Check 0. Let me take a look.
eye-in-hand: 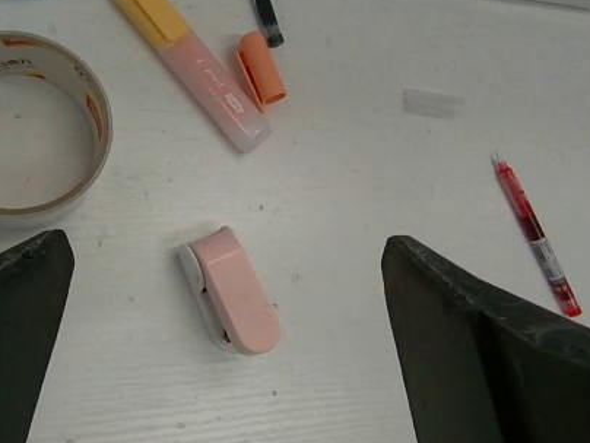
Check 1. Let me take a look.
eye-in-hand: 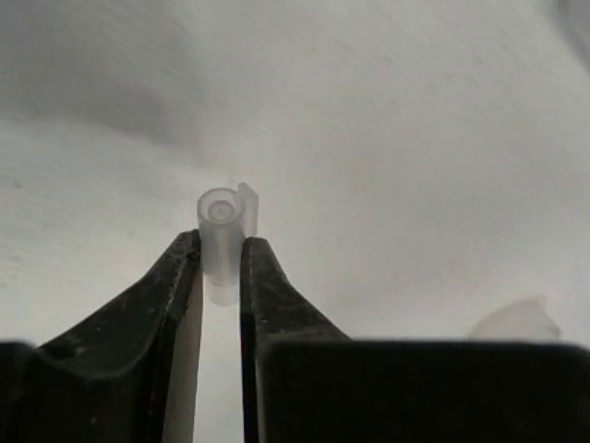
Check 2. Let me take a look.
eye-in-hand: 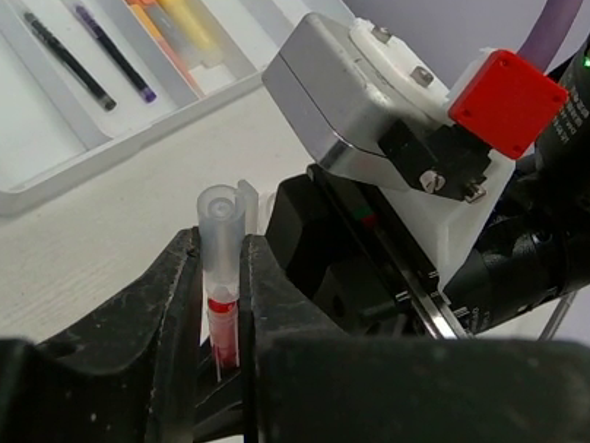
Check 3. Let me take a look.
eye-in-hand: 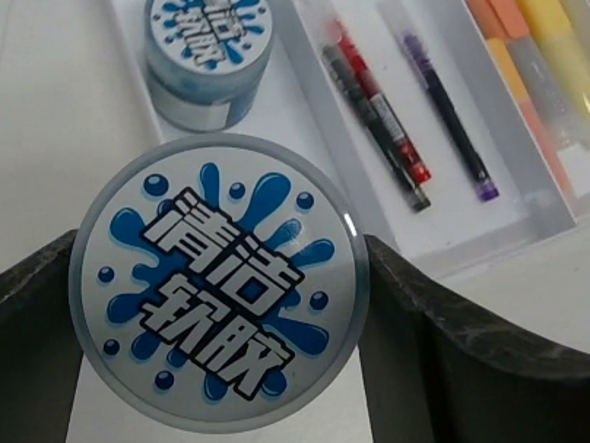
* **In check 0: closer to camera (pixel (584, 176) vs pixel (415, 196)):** Pixel (415, 196)
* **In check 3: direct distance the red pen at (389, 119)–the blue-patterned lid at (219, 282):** 238 millimeters
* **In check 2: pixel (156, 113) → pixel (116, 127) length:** 43 millimeters
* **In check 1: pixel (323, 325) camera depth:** 89 millimeters
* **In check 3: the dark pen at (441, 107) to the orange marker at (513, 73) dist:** 49 millimeters
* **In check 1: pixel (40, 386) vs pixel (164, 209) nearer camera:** Pixel (40, 386)
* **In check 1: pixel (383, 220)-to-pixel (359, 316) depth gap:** 52 millimeters
